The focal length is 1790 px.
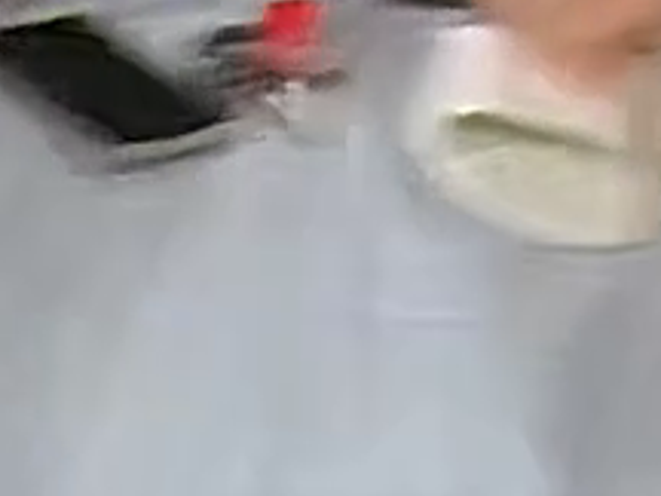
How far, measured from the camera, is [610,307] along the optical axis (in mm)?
777

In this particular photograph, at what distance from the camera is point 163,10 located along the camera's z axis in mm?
984

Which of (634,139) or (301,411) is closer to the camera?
(301,411)

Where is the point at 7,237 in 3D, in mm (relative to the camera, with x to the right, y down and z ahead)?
(-139, -5, 760)

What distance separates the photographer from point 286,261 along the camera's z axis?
0.78m

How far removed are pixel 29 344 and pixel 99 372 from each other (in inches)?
1.21

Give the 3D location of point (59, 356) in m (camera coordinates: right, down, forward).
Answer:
(-0.107, 0.043, 0.701)

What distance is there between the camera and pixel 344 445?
0.68 metres

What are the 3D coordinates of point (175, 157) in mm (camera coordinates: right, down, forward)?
(-74, -43, 853)

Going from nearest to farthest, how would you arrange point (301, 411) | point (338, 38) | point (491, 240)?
point (301, 411) < point (491, 240) < point (338, 38)

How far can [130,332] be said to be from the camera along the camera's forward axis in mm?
724

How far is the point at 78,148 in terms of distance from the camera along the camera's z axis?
844 mm

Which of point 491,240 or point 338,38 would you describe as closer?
point 491,240

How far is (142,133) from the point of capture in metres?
0.87

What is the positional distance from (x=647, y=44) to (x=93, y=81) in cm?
27.4

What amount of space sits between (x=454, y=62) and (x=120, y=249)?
0.727 ft

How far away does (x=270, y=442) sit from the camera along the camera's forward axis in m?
0.68

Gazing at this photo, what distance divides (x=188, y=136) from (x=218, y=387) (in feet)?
0.66

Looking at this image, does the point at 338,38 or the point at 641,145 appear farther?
the point at 338,38

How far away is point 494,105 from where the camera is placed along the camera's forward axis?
879mm

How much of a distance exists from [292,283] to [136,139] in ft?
0.47

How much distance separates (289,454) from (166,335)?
8.7 cm

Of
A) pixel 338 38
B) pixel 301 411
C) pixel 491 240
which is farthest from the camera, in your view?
pixel 338 38
